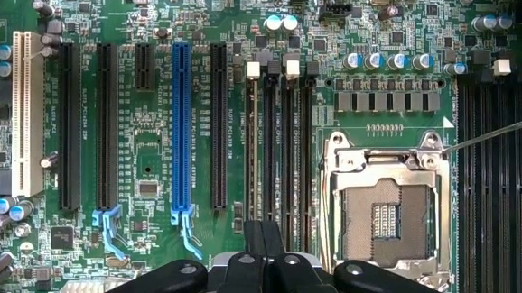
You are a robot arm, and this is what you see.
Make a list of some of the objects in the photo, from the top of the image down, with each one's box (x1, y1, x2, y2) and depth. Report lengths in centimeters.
- white PCI slot: [12, 32, 44, 197], 18.3 cm
- black PCIe slot: [57, 43, 81, 210], 19.3 cm
- black PCIe slot: [210, 43, 228, 210], 19.6 cm
- black PCIe slot: [96, 43, 118, 209], 19.2 cm
- black RAM slot: [135, 43, 155, 91], 19.3 cm
- blue PCIe slot: [171, 43, 202, 259], 19.1 cm
- white plastic connector: [247, 61, 260, 79], 18.5 cm
- black PCIe slot: [263, 75, 278, 220], 19.2 cm
- black PCIe slot: [281, 77, 296, 252], 20.2 cm
- black PCIe slot: [299, 79, 314, 252], 20.2 cm
- blue silver capacitor: [9, 200, 33, 222], 18.8 cm

